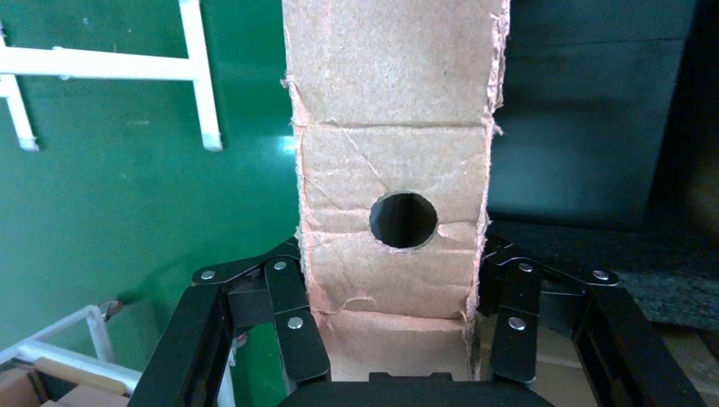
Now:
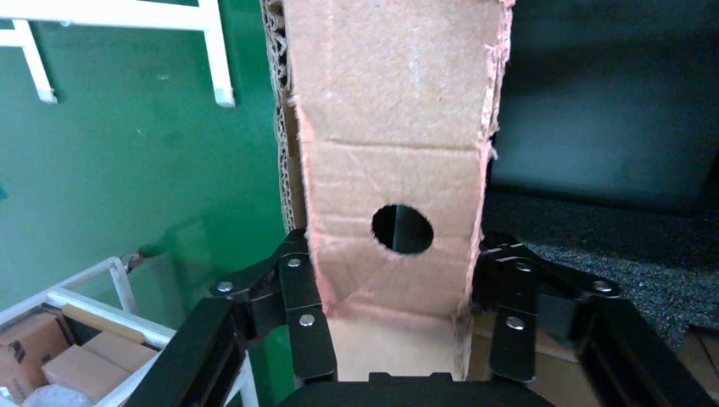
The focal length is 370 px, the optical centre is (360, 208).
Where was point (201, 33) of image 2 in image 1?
[190, 83]
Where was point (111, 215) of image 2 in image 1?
[89, 262]
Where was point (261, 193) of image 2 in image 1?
[247, 233]
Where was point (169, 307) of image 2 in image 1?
[149, 356]
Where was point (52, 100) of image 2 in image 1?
[34, 148]
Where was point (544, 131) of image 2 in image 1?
[514, 165]
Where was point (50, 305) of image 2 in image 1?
[21, 360]
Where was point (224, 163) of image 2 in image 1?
[209, 204]
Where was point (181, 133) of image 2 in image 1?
[166, 177]
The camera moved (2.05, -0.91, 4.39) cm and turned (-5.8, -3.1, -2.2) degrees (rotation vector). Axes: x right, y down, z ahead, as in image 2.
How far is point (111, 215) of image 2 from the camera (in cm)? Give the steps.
Same point in image 1: (89, 262)
Lens distortion: small
With the camera's turn undone = (89, 262) rotated by (5.8, 3.1, 2.2) degrees = (120, 213)
Shift in x = 120 - 111 = 9 px, too small to triangulate
Depth: about 215.0 cm
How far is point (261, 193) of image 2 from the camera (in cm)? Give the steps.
Same point in image 1: (247, 233)
Lens distortion: small
With the camera's turn undone = (247, 233) rotated by (5.8, 3.1, 2.2) degrees = (269, 192)
Shift in x = 269 - 261 = 8 px, too small to triangulate
Depth: about 158.0 cm
